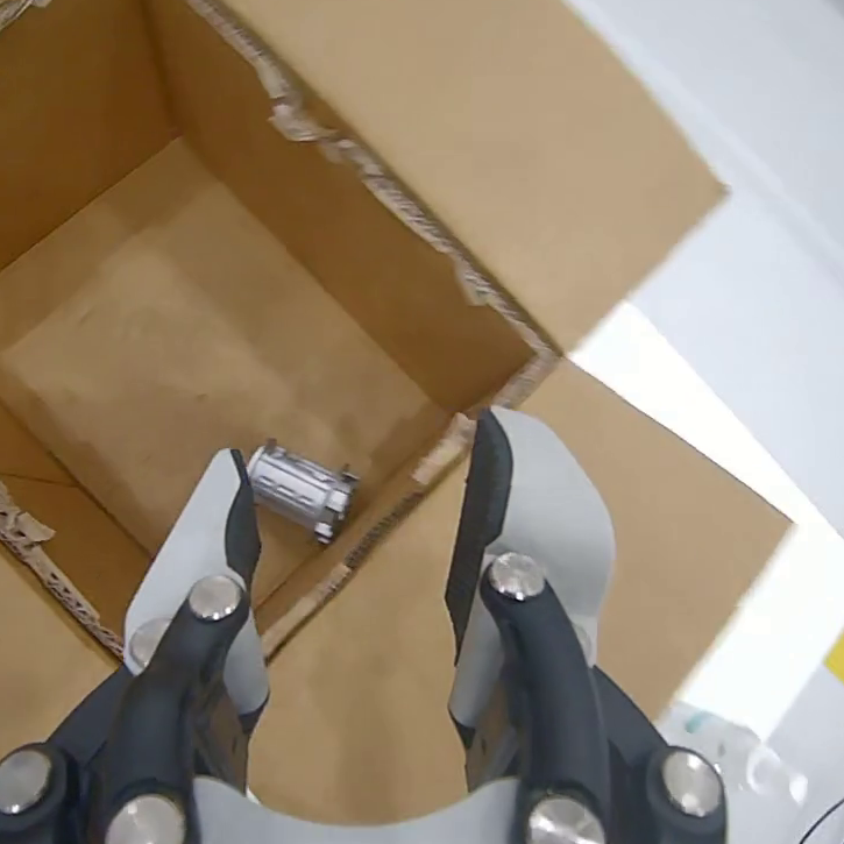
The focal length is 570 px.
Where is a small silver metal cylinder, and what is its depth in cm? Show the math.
Location: (298, 488)
Edges: (286, 518), (309, 460)
Size in pixels = √((309 - 286)² + (518 - 460)²) = 62 px
Physical size ≈ 3.8 cm
Depth = focal length × physical size / size in pixels = 570 × 3.8 / 62 = 34.9 cm
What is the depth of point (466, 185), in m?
0.27
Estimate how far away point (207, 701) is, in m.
0.08
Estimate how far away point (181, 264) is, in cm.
40.2
